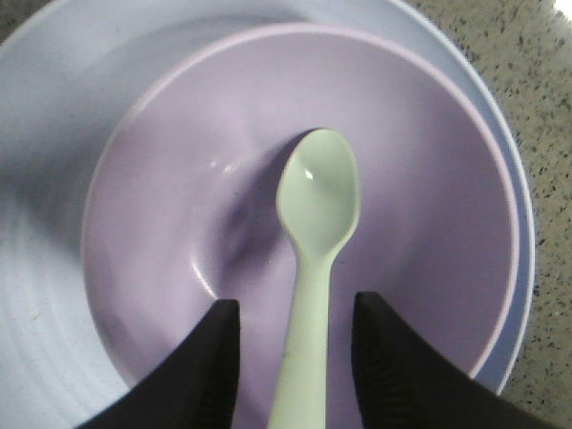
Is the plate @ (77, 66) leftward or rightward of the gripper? left
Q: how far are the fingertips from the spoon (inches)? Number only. 2.9
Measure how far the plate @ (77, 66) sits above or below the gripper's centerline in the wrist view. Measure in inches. up by 2.2
